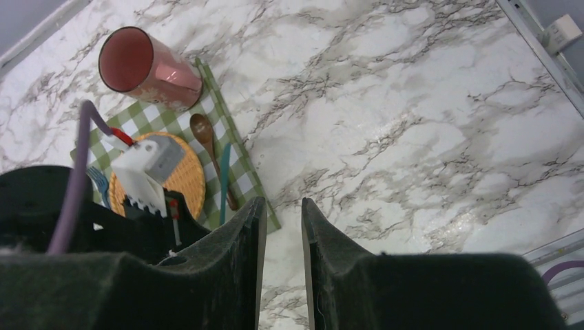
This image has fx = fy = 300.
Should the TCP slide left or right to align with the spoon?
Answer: Left.
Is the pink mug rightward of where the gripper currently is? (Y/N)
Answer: N.
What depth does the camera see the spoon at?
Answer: 463 mm.
